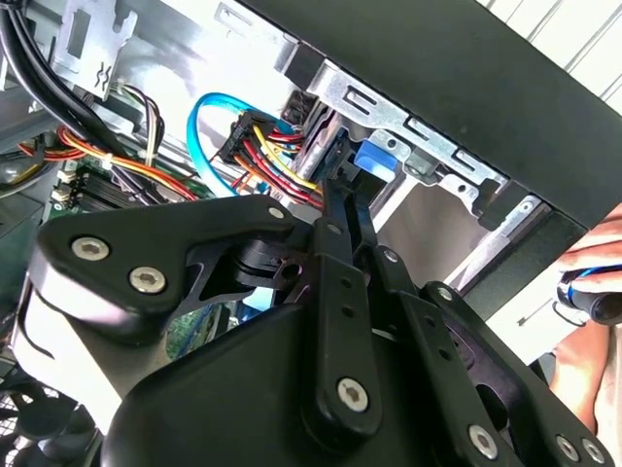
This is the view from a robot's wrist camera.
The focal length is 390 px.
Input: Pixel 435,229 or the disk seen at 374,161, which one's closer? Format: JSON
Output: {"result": "disk seen at 374,161"}
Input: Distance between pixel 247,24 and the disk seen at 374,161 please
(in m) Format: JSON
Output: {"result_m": 0.065}
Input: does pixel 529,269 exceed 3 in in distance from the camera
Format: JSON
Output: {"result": true}
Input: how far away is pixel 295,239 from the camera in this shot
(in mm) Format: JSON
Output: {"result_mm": 115}
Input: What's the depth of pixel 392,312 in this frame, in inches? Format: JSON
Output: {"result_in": 4.0}
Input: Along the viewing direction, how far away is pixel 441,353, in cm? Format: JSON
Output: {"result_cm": 8.5}
